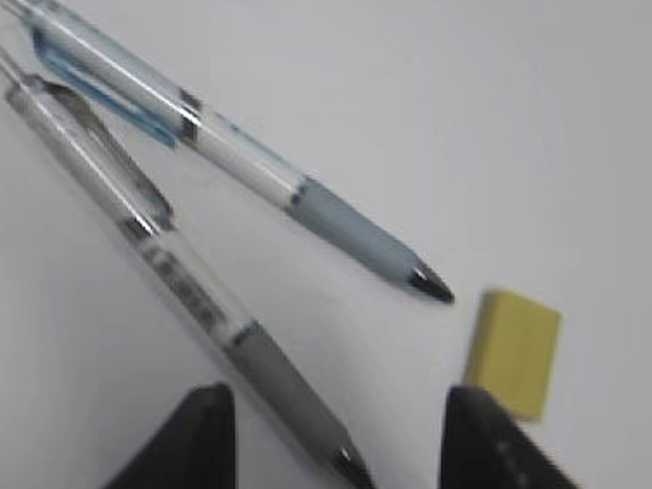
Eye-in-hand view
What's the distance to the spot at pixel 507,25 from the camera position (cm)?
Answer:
26.9
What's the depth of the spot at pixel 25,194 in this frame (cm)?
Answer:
21.4
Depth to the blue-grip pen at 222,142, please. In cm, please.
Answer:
22.9
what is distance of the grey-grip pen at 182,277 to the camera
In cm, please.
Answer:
22.0
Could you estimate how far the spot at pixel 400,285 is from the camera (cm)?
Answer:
24.2
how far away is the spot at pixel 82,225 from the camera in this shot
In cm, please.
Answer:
21.7
